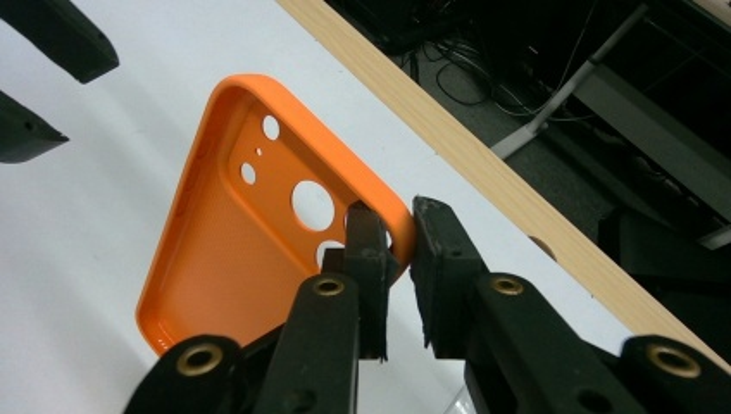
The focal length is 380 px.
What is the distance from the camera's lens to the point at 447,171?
38.6 cm

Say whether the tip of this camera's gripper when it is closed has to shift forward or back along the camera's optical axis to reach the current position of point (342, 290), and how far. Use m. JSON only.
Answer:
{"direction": "back", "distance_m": 0.045}

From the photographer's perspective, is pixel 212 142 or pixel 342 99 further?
pixel 342 99

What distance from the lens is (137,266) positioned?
24.1cm

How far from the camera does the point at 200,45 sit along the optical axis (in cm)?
37.6

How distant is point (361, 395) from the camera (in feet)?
0.789

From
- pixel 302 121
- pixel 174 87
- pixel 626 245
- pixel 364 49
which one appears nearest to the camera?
pixel 302 121

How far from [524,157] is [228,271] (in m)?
1.608

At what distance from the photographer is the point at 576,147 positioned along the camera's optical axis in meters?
1.718

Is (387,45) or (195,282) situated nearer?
(195,282)

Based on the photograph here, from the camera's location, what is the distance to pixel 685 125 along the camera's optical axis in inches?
51.23

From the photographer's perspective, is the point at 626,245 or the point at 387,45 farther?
the point at 387,45

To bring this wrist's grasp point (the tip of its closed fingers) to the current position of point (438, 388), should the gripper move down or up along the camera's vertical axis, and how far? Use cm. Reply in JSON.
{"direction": "down", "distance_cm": 12.0}

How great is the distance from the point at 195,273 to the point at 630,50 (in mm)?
1667

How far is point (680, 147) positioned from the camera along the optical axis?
4.267ft

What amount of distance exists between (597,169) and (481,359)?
1909mm

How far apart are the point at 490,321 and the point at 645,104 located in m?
1.639

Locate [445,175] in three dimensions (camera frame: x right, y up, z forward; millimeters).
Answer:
(82, 32, 382)

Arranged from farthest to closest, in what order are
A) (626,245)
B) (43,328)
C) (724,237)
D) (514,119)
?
(514,119)
(724,237)
(626,245)
(43,328)

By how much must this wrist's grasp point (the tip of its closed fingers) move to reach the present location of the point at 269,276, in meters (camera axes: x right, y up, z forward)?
(-0.040, -0.017, 0.011)

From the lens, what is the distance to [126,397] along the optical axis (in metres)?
0.203

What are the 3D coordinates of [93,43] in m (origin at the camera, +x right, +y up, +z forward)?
(-0.114, 0.069, 0.157)

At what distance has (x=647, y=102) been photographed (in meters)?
1.316

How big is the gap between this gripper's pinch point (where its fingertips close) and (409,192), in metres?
0.244

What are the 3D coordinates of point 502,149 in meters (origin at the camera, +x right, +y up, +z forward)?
(0.551, 0.229, 1.494)

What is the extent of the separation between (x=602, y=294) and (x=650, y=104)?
4.206 feet
